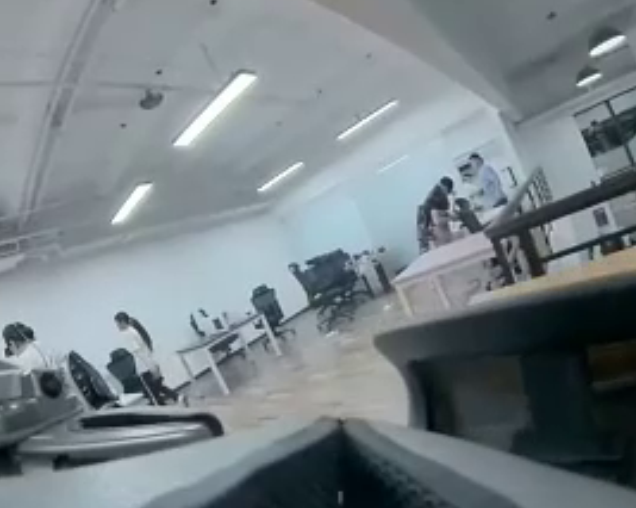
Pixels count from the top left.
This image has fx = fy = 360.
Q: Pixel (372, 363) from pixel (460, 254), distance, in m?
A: 1.51 m
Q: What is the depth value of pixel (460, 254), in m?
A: 2.93 m
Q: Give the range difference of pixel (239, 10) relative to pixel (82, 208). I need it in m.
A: -2.05 m
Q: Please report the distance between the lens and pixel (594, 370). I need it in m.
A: 0.14 m
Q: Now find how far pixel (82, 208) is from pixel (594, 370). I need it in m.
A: 6.26 m
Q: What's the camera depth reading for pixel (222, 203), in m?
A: 6.37 m
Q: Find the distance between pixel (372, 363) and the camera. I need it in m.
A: 3.66 m
